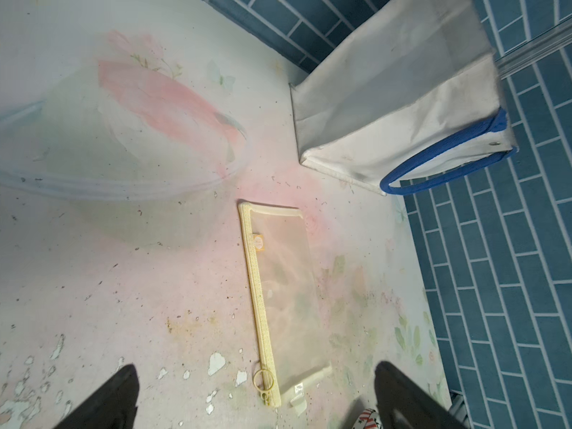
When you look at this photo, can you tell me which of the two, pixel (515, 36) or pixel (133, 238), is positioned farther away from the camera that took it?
pixel (515, 36)

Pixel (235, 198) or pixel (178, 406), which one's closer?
pixel (178, 406)

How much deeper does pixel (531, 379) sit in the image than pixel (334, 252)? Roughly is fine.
approximately 7 inches

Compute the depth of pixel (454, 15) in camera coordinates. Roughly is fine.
approximately 12 inches

